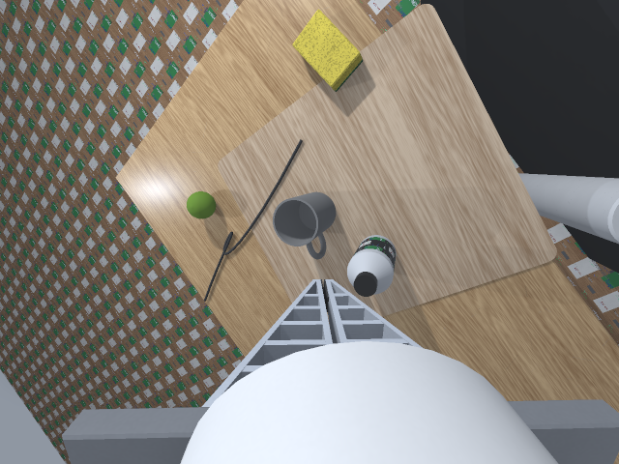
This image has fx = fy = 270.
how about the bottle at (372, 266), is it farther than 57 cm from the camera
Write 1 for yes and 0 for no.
0
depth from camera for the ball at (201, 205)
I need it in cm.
53.6 cm
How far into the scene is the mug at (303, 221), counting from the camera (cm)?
51.9 cm
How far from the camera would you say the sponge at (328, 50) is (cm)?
41.3 cm
